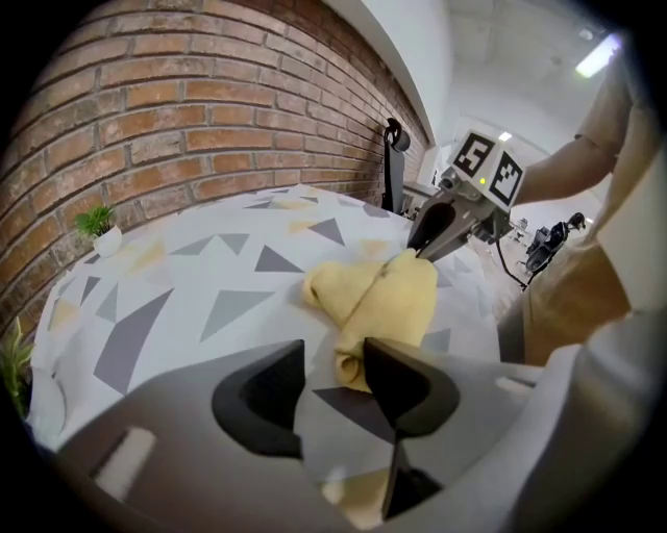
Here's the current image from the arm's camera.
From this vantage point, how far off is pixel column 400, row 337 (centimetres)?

Depth: 10.4 centimetres.

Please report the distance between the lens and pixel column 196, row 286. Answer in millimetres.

The depth is 135 millimetres.

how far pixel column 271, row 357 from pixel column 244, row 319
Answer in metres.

It's about 0.073 metres.

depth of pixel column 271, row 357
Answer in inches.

Estimated at 2.6 inches.

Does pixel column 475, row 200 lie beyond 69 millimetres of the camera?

yes

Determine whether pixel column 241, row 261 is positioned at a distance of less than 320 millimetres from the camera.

yes

